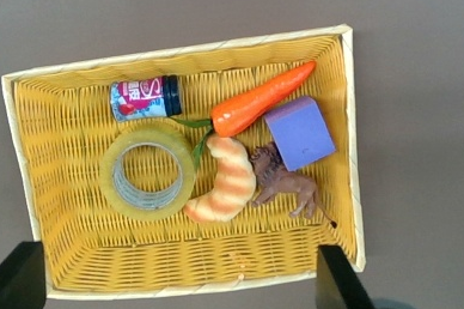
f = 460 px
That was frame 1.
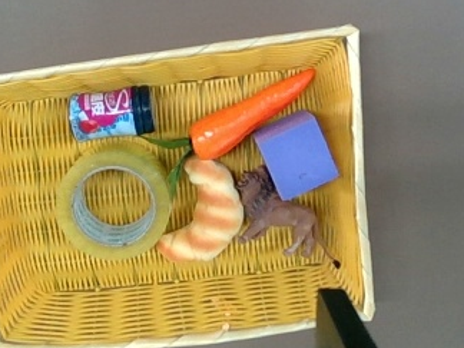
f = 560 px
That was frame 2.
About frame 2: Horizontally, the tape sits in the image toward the left.
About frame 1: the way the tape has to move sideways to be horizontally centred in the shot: right.
